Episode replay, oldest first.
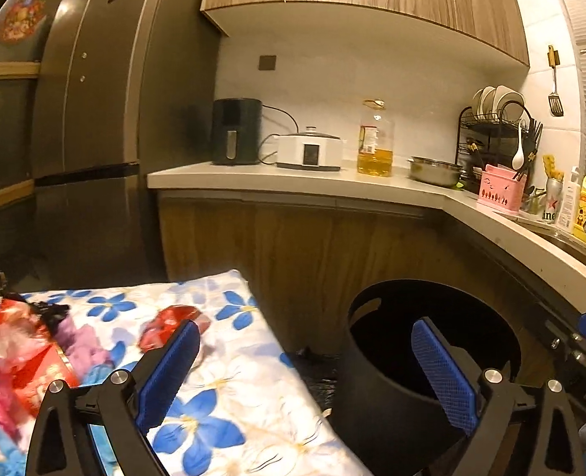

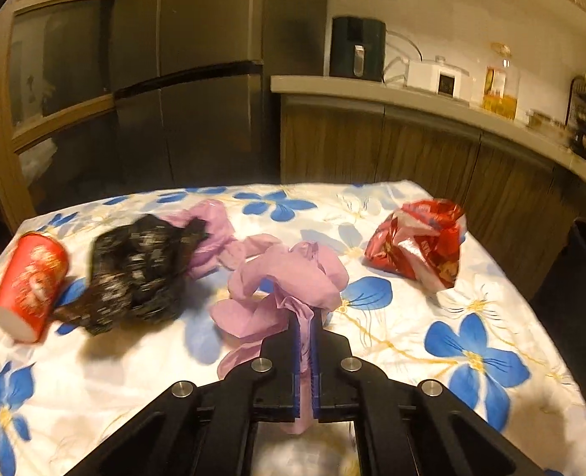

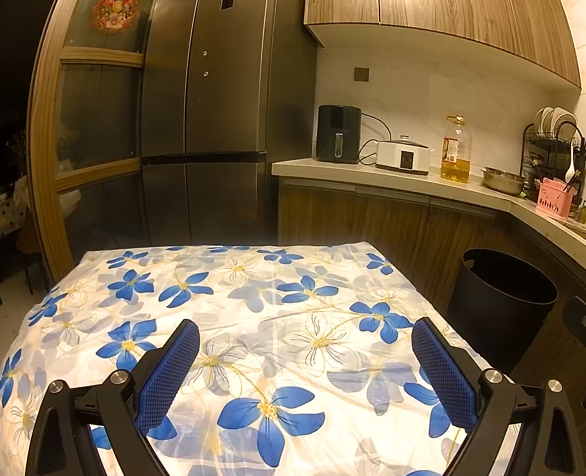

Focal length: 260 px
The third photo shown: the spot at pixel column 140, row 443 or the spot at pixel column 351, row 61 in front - the spot at pixel column 140, row 443
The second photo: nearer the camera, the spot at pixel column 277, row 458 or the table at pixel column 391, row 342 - the spot at pixel column 277, row 458
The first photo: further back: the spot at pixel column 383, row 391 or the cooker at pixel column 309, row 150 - the cooker at pixel column 309, row 150
